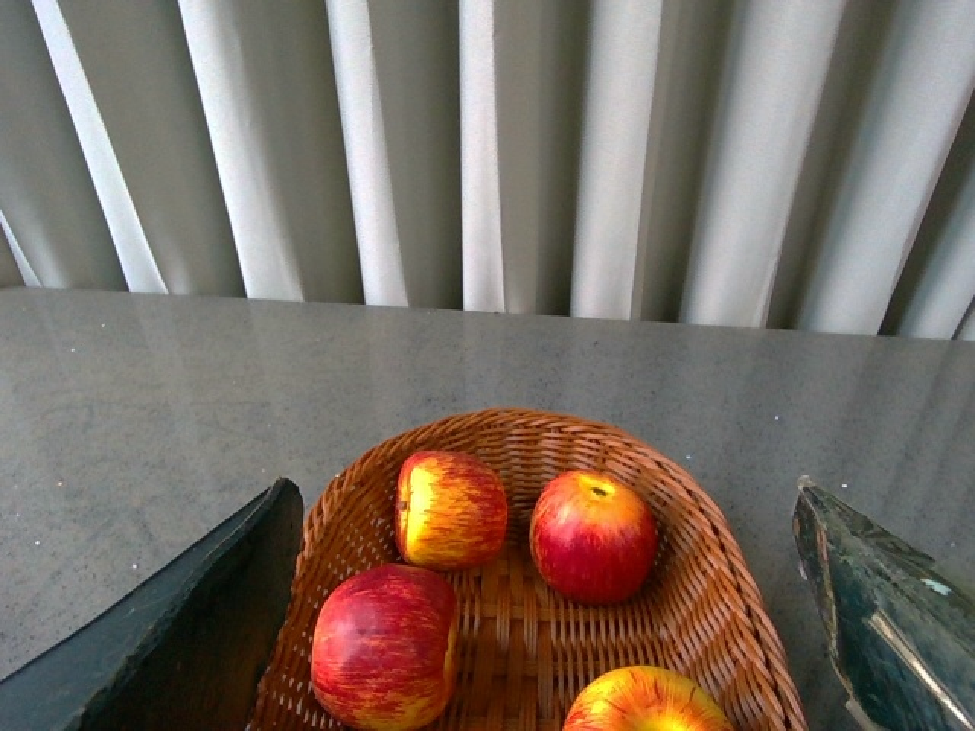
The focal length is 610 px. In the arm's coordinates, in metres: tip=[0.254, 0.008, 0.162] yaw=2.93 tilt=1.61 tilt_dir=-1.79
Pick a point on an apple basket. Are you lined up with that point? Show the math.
Apple basket: pixel (533, 646)
Where the gripper would land if lowered vertically: below the image
Offset right in the image ~ 0.022 m
Offset up in the image ~ 0.139 m
Image right, in the arm's axes = (cos(yaw), sin(yaw)) = (cos(2.93), sin(2.93)) = (-0.978, 0.210)
Image up, in the arm's axes = (-sin(yaw), cos(yaw)) = (-0.210, -0.978)
Move = offset right * image right + offset up * image up = 0.022 * (-0.978, 0.210) + 0.139 * (-0.210, -0.978) = (-0.051, -0.131) m
Goal = tip + move = (0.254, 0.008) + (-0.051, -0.131) = (0.203, -0.123) m
Length of the move = sqrt((-0.051)**2 + (-0.131)**2) = 0.141 m
Lined up (within 0.02 m)? 0.141 >= 0.02, so no
